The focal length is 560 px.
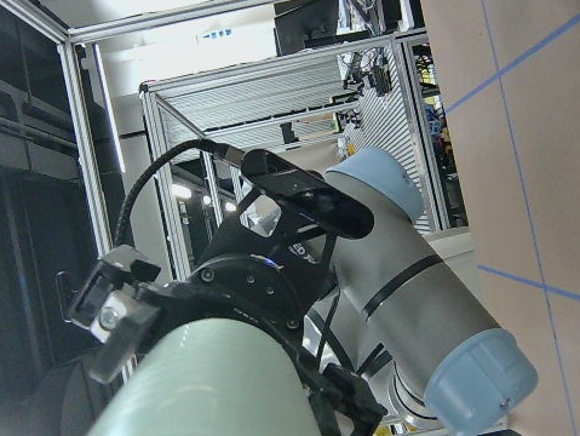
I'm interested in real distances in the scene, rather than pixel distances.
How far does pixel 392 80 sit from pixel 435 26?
891 mm

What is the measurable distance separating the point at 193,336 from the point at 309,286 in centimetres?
18.2

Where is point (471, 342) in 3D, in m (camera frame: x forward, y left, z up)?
(0.401, -0.130, -0.089)

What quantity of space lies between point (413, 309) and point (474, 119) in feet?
2.98

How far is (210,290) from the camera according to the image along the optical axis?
334mm

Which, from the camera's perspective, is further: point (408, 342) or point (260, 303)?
point (408, 342)

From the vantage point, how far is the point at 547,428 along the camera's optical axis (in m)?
1.18

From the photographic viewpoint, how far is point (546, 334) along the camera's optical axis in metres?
1.08

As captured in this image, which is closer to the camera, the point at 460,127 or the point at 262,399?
the point at 262,399

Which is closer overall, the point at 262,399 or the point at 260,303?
the point at 262,399

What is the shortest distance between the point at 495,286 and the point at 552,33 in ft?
2.27

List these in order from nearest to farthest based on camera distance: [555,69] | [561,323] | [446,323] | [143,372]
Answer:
[143,372]
[446,323]
[555,69]
[561,323]

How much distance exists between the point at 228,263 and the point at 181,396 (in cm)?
20.1

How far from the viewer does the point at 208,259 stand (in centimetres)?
37.3

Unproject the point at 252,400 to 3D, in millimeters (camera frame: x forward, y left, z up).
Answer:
(166, 11, -53)

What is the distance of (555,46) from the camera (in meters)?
0.80

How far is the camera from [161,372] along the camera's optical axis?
0.17 m

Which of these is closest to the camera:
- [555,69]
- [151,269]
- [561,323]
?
[151,269]

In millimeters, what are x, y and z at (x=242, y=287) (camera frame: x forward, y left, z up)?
(344, 29, -43)

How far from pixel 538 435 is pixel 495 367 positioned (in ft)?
3.35

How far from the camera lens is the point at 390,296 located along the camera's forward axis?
16.62 inches

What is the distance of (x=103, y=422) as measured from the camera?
0.15 m

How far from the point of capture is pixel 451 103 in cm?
136.6
